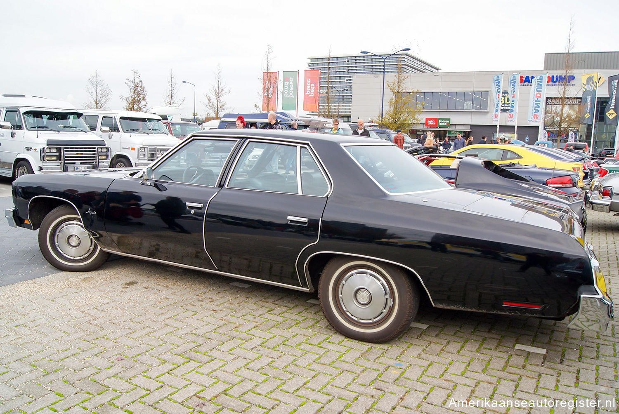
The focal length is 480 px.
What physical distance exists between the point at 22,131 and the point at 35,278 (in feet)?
30.0

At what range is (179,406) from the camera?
8.76ft

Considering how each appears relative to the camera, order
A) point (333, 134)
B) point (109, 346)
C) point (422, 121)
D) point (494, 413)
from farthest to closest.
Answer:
point (422, 121) → point (333, 134) → point (109, 346) → point (494, 413)

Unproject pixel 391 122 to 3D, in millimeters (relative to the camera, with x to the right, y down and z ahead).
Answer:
(7618, -7926, 44438)

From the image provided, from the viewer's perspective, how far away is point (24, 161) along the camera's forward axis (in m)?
12.2

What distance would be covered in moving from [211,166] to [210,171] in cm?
6

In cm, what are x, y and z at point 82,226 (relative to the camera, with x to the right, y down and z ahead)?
(-231, 20, 484)

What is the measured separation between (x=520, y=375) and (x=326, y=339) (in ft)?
4.42

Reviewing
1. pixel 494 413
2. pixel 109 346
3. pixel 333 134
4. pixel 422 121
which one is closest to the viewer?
pixel 494 413

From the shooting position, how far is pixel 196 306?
416cm

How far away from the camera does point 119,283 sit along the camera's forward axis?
4.72 metres

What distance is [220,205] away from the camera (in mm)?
4004

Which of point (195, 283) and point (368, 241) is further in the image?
point (195, 283)

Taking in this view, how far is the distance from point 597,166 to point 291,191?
15290 mm

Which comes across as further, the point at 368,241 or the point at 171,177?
the point at 171,177

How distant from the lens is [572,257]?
2955 millimetres

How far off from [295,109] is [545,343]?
126 ft

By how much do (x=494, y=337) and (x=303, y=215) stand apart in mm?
1786

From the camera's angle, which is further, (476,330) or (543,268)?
(476,330)

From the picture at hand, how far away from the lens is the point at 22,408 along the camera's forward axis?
8.59 feet

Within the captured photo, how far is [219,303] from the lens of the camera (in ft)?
14.0

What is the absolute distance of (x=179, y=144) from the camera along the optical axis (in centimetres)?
458

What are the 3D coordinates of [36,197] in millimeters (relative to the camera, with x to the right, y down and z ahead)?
(-2810, -100, 4902)
